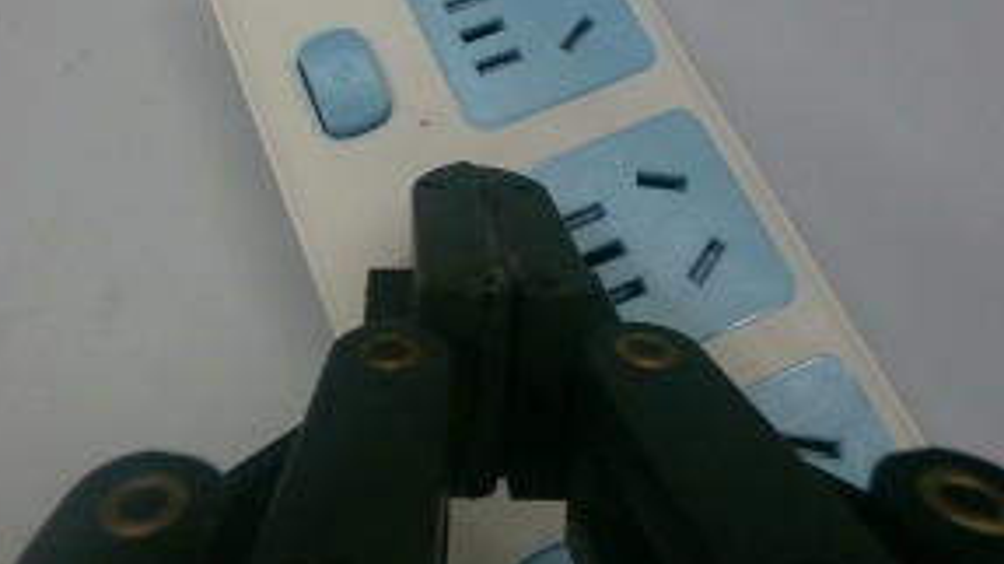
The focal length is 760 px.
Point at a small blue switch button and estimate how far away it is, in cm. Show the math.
Pixel: (337, 57)
Endpoints: (313, 95), (375, 70)
Span in pixels = sqrt((375 - 313)^2 + (95 - 70)^2) = 67 px
Real span ≈ 1.1 cm
Distance from the camera = focal length * real span / span in pixels = 760 * 1.1 / 67 = 12.5 cm
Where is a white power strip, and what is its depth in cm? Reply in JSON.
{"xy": [449, 36], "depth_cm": 12.6}
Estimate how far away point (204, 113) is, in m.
0.15
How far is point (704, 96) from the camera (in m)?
0.12
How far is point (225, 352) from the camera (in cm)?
13.8
